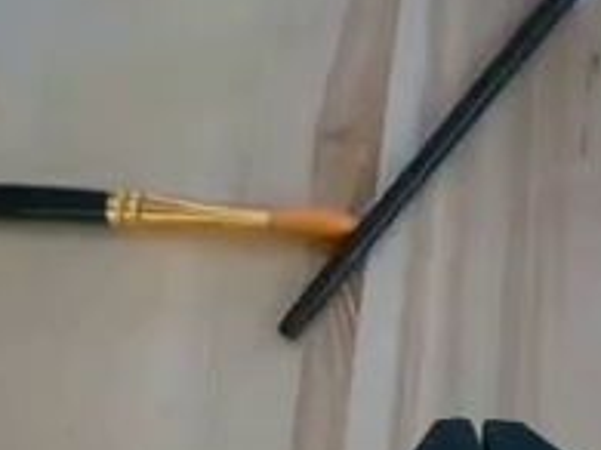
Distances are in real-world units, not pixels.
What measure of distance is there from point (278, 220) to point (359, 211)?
0.018m

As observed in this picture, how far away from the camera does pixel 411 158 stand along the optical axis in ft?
0.736

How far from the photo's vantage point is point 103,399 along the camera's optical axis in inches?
8.59

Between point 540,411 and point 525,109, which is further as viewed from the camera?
point 525,109

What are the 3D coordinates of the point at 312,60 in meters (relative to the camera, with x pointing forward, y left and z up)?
(0.242, -0.004, 0.039)

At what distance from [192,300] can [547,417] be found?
0.265 feet

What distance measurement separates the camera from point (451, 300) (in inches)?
8.24

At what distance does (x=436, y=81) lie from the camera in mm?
232

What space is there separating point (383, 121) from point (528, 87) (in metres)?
0.034

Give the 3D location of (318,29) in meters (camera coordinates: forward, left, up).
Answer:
(0.246, -0.005, 0.047)

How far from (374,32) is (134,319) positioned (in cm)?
8.8

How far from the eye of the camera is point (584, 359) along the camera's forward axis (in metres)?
0.197

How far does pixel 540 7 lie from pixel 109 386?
0.426 ft

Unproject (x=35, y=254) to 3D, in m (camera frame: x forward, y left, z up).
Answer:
(0.237, 0.060, -0.007)

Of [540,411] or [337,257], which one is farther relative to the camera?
[337,257]

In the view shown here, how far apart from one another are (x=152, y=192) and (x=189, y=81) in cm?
3.0

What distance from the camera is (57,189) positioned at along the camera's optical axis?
0.779 feet

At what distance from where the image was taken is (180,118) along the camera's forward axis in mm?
244

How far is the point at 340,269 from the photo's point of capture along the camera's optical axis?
0.216 meters

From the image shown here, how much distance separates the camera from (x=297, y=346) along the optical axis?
0.699 ft
